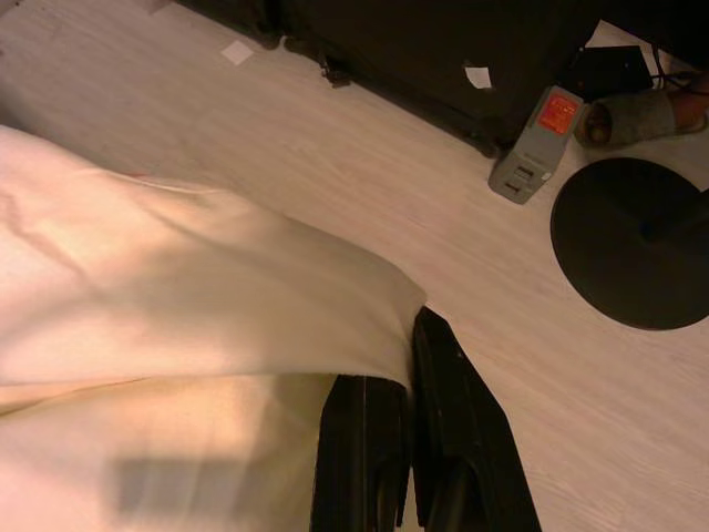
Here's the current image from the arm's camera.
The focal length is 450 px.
[request] How far off is the grey power strip from whoever took this picture? Round it.
[reply] 28 inches
[request] Which one's nearer, point (x=470, y=490) or point (x=248, y=63)?
[reply] point (x=470, y=490)
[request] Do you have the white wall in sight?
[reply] no
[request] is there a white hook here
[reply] no
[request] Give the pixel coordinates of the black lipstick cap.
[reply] not visible
[request] How far is point (x=521, y=155) from me, looking through this camera? Round it.
[reply] 28 inches
